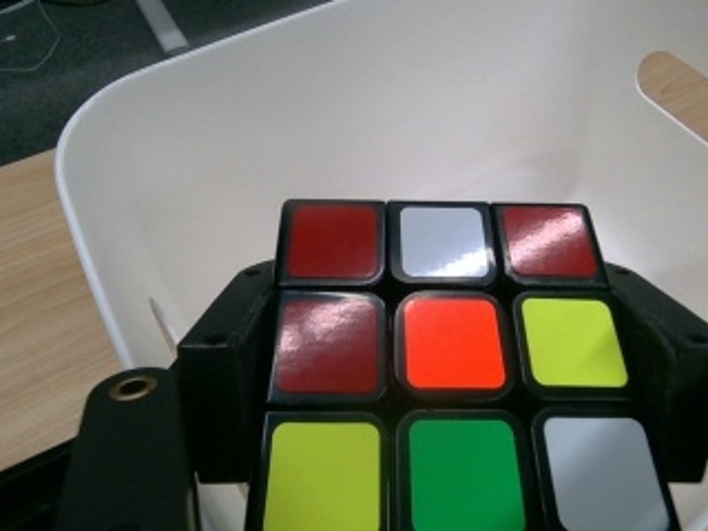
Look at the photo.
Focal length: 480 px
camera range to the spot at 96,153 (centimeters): 14.8
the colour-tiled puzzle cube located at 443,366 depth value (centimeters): 7.8
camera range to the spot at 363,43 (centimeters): 19.3
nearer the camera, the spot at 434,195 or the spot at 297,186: spot at 297,186
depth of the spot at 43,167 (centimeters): 33.0
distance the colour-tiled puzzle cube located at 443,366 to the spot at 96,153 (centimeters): 12.6
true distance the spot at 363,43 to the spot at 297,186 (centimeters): 7.0
